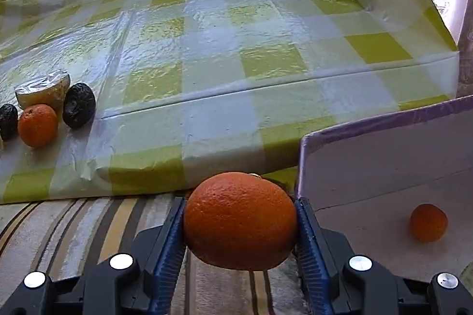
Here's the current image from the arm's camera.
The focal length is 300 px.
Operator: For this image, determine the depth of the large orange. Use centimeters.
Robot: 9.6 cm
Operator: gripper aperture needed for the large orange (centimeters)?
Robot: 4.1 cm
